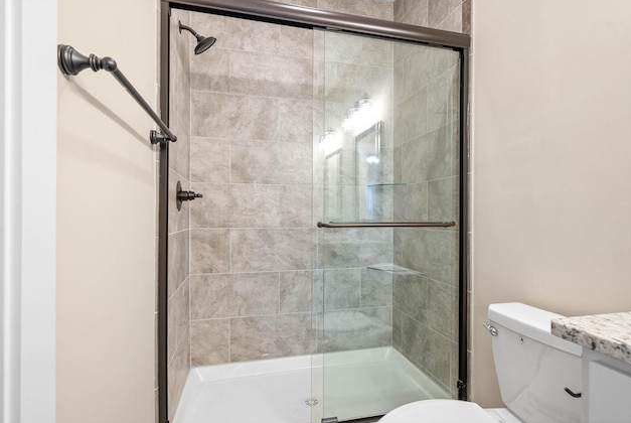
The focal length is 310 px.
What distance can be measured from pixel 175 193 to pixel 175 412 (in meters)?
1.00

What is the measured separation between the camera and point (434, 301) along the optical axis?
1.52m

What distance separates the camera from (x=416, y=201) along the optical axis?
1.47 meters

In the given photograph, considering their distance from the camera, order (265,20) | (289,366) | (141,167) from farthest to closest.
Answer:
1. (289,366)
2. (265,20)
3. (141,167)

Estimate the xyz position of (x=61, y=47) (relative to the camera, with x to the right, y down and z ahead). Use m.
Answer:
(-0.42, -0.27, 0.50)

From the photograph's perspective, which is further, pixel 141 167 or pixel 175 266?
pixel 175 266

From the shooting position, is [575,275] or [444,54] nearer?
[575,275]

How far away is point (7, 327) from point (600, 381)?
871 mm

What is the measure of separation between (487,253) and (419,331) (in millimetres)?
505

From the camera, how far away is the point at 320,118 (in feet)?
4.45

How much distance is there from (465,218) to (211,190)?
1.44m

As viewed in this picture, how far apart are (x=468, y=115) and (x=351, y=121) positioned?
59 centimetres

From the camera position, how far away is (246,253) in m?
1.97

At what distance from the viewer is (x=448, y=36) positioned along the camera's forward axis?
145 centimetres

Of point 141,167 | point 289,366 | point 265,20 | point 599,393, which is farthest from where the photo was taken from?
point 289,366

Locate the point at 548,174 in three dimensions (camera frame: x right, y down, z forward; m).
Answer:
(0.82, -0.13, 1.09)

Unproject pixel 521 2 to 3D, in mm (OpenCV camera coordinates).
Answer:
(803, -813, 1204)

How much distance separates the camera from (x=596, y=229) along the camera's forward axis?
0.94 m

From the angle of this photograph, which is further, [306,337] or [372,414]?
[306,337]

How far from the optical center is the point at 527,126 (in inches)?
46.0

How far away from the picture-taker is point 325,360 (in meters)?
1.38

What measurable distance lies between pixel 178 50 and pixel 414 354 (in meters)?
1.87

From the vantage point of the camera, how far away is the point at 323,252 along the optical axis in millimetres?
1405
